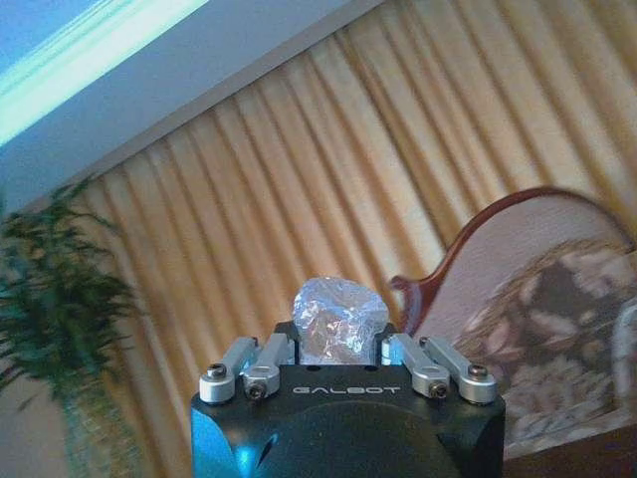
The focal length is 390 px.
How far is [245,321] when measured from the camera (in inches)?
92.09

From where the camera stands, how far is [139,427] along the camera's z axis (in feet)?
8.110

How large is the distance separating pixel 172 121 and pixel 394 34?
4.556 ft

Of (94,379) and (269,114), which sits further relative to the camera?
(269,114)

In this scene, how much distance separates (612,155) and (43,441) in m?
3.552

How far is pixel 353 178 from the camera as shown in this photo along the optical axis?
85.61 inches

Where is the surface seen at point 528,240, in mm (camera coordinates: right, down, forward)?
(776, -5, 1405)

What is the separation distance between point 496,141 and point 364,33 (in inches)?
37.63

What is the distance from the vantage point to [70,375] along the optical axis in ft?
5.942

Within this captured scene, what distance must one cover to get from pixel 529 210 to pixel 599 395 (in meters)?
0.659

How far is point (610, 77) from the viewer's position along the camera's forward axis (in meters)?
1.885

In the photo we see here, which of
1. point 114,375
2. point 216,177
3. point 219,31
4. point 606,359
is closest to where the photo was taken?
point 606,359

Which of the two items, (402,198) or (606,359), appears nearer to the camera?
(606,359)

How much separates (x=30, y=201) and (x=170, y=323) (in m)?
1.176

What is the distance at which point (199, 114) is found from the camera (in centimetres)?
241.0

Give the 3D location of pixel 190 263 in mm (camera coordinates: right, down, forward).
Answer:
(-776, 136, 2440)

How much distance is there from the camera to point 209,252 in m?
2.407

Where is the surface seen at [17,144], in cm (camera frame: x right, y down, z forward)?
(-141.8, -46.3, 183.8)

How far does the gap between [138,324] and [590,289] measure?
2.433 meters

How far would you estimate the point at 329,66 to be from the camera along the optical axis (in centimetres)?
221.9

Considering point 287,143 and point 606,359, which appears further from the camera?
point 287,143

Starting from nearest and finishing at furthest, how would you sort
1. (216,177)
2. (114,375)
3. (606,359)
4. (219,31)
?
(606,359)
(219,31)
(114,375)
(216,177)

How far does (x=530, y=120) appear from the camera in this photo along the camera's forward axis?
1.981 meters
